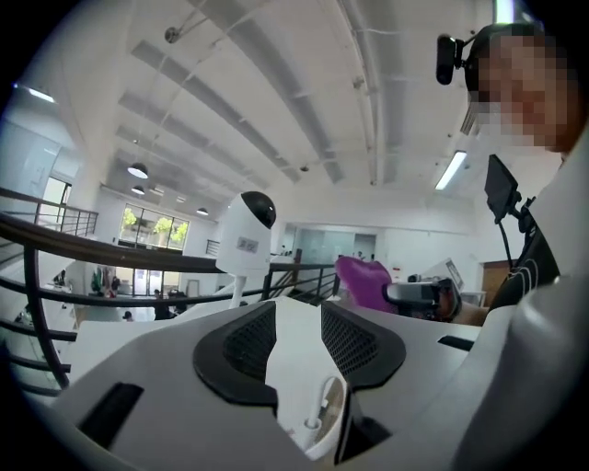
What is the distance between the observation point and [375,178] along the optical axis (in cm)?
358.5

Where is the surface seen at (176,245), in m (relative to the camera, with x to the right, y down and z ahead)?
(-6.717, 0.559, 6.075)

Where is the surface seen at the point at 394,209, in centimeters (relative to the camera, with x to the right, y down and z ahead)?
(277.0, -75.9, 365.6)

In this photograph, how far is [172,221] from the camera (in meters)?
5.828

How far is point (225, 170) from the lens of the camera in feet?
15.054

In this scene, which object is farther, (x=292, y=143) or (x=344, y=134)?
(x=292, y=143)

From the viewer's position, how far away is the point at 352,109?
6.495ft

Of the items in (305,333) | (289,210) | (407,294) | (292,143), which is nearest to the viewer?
(407,294)

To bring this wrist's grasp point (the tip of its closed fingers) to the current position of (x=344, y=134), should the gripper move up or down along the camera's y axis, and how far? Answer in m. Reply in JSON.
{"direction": "up", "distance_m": 2.304}

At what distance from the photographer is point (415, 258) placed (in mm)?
3087

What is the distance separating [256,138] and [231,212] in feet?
13.939

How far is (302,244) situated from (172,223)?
7.008 m

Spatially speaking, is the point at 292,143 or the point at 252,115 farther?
the point at 292,143

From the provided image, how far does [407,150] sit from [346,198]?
2362 mm

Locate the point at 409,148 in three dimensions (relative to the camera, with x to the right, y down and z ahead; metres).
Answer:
(2.379, -1.885, 2.288)

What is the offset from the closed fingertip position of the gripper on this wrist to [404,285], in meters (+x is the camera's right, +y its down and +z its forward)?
(0.130, 0.015, 0.046)

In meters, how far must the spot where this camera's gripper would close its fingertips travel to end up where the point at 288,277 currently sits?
4.653

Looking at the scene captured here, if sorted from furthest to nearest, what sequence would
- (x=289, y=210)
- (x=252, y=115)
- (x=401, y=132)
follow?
(x=289, y=210) > (x=252, y=115) > (x=401, y=132)

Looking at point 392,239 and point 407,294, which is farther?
point 392,239

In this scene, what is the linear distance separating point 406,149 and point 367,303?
12.154 feet

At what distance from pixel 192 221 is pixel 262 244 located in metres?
8.749

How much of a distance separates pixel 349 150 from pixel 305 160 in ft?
4.622

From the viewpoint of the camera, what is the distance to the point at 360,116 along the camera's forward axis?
1.904 metres

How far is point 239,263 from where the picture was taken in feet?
0.540

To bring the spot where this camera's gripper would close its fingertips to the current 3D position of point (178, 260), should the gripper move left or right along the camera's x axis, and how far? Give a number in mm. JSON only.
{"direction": "left", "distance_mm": 595}

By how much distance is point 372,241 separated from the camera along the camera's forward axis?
19.341 feet

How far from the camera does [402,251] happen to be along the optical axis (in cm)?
330.1
